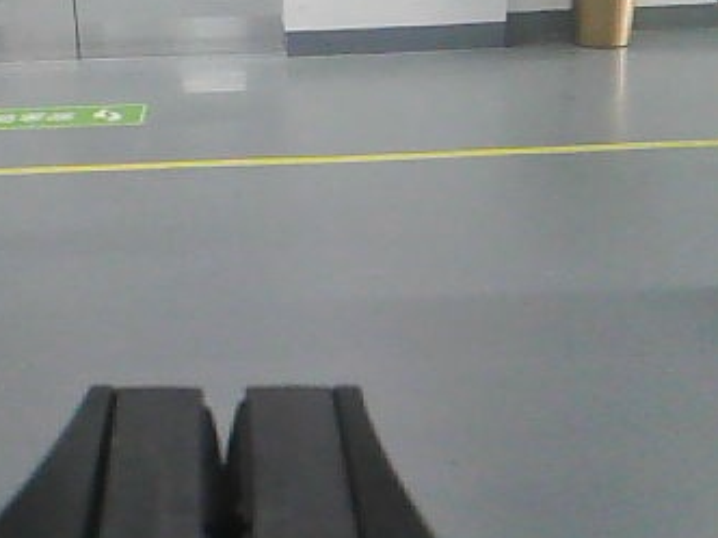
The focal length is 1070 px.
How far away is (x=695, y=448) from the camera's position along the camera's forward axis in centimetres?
184.5

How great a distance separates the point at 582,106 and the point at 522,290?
1.478m

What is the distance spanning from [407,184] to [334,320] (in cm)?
84.7

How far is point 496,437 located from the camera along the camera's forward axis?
72.73 inches

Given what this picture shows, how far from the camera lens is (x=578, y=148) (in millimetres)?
3264

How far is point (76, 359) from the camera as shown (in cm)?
203.1

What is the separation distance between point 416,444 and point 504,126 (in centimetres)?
185.1

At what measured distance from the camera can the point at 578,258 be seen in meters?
2.523

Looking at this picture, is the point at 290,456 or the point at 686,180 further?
the point at 686,180

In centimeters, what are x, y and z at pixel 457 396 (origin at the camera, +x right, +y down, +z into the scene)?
(16.7, 21.9, 195.9)

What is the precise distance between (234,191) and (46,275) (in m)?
0.680

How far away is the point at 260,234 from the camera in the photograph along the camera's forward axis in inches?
103.10

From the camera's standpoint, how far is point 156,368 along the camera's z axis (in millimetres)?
2015

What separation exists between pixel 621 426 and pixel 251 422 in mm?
1850

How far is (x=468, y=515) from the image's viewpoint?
5.456 feet

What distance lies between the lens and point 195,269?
2431 mm

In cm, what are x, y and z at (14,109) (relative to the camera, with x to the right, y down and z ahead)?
(-123.2, -56.8, 371.1)

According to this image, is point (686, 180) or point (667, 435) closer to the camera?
point (667, 435)

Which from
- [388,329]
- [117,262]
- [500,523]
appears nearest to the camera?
[500,523]

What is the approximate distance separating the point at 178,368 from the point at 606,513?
0.780m

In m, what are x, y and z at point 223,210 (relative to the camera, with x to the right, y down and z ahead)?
(-0.348, -0.149, 2.777)

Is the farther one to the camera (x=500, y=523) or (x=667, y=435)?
(x=667, y=435)

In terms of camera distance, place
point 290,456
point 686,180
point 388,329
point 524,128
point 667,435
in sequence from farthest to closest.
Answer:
point 524,128, point 686,180, point 388,329, point 667,435, point 290,456
